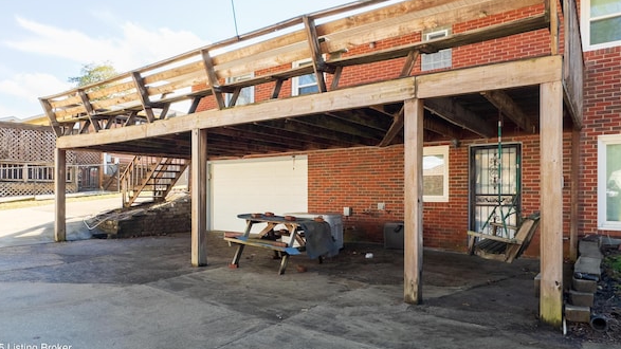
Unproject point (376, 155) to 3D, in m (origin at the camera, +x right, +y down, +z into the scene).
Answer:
(1.56, -0.44, 9.61)

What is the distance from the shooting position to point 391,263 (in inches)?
285

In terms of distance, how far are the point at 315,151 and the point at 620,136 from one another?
6.40 m

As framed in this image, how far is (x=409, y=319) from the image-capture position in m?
4.13

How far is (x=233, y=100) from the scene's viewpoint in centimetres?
631

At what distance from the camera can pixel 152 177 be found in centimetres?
1299

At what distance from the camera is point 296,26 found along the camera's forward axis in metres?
5.23

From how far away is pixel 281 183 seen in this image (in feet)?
37.4

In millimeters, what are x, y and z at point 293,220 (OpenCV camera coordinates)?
(-283, 770, 6738)

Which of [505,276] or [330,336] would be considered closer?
[330,336]

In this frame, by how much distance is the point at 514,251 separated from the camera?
5.07 m

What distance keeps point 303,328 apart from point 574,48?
4.44 metres

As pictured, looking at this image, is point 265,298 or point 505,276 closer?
point 265,298

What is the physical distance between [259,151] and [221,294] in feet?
21.0

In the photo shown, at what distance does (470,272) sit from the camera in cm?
646

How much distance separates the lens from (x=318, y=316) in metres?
4.27

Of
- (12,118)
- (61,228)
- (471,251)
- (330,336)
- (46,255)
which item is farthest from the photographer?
(12,118)

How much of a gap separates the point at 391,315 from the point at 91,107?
24.3 ft

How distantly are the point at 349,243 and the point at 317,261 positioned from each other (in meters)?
2.33

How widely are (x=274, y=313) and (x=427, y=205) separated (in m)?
5.40

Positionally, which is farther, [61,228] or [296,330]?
[61,228]

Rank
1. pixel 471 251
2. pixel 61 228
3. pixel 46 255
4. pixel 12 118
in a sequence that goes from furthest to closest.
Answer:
1. pixel 12 118
2. pixel 61 228
3. pixel 46 255
4. pixel 471 251

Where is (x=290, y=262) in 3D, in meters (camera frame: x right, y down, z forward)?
(-0.37, 1.62, 7.39)
